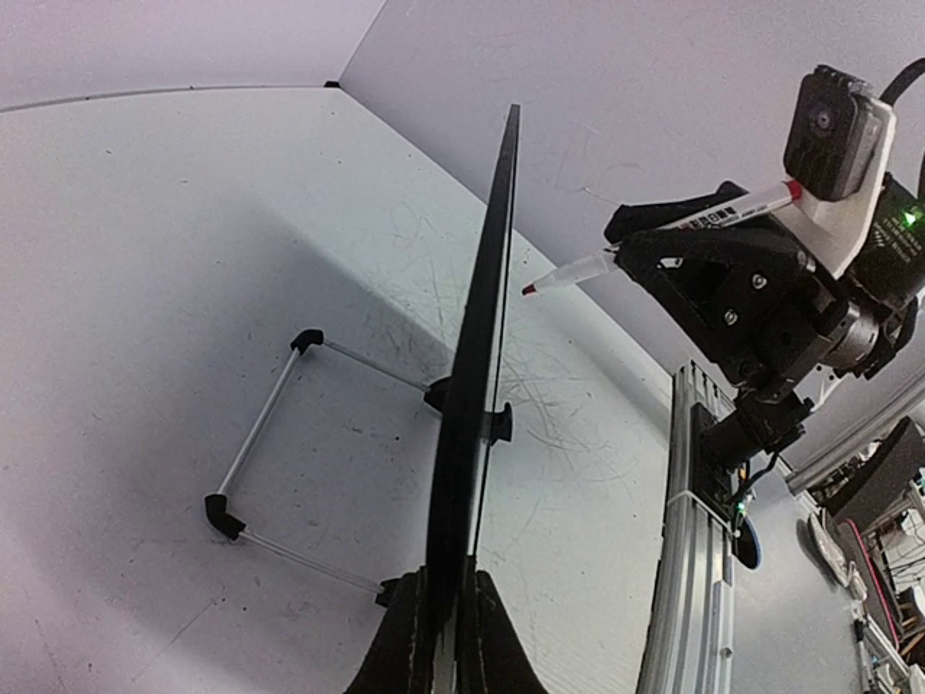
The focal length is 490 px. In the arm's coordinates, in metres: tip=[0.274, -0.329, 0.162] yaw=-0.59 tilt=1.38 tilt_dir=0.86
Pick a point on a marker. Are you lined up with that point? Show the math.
Marker: pixel (749, 206)
Spot straight below the gripper: (266, 682)
Error right in the picture ≈ 0.090 m
Error up in the picture ≈ 0.132 m
Picture right, in the arm's axes = (cos(yaw), sin(yaw)) = (cos(-0.59), sin(-0.59)) = (0.831, -0.556)
Picture up, in the arm's axes = (-sin(yaw), cos(yaw)) = (0.556, 0.831)
Move = error right * picture right + error up * picture up = 0.090 * (0.831, -0.556) + 0.132 * (0.556, 0.831) = (0.148, 0.060) m
Goal = tip + move = (0.274, -0.329) + (0.148, 0.060) = (0.422, -0.269) m
Distance to move = sqrt(0.148^2 + 0.060^2) = 0.160 m
Lined up (within 0.02 m)? 0.160 >= 0.02, so no
